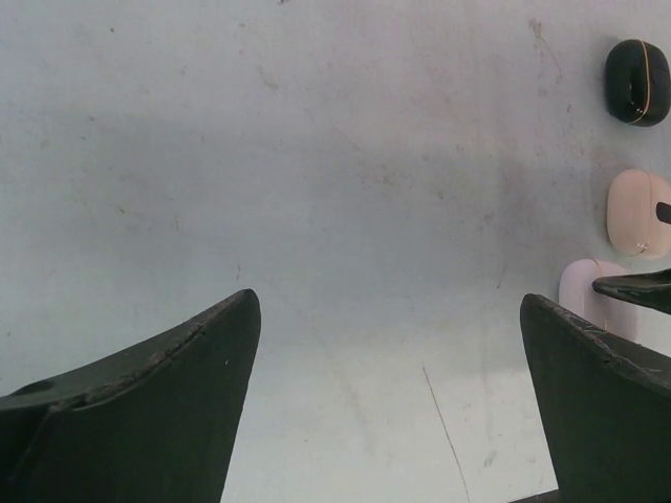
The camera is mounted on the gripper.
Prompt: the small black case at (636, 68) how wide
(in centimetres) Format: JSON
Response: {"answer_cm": 4.1}

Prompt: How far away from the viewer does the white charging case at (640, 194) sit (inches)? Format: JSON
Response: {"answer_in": 10.4}

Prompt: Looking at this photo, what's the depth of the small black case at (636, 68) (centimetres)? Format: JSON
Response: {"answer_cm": 27.4}

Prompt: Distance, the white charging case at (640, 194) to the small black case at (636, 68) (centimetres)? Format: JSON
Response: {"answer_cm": 7.9}

